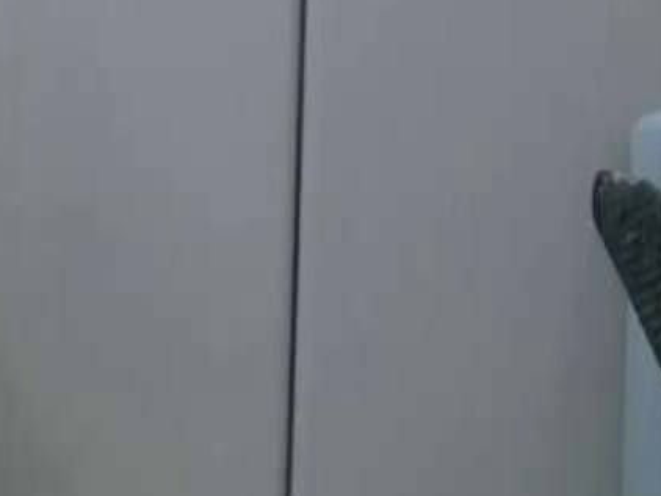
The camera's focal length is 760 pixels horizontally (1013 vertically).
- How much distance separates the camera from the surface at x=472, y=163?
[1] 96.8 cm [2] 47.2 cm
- 1
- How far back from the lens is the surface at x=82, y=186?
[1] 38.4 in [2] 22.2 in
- 1
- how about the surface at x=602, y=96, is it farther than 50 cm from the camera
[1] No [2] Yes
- 2
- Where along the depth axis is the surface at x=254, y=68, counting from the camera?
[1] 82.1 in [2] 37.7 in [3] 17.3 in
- 2
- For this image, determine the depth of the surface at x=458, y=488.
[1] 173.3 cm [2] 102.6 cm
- 2
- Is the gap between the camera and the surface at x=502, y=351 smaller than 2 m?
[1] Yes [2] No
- 1
